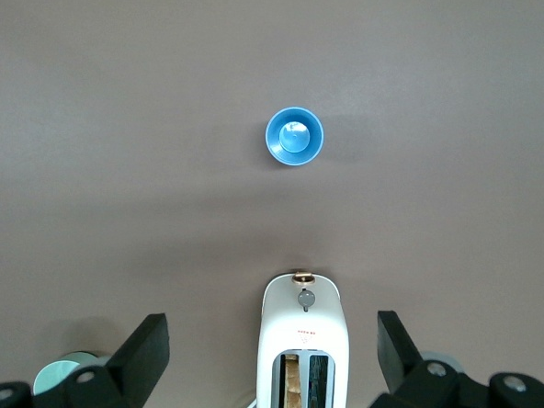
Question: Q: in the end effector's frame, how should the end effector translate to align with the white toaster @ (303, 335)?
Answer: 2 centimetres to the right, 18 centimetres down

Question: Would the gripper still be short of the white toaster @ (303, 335) after advancing 50 centimetres in the direction it points?
Answer: Nope

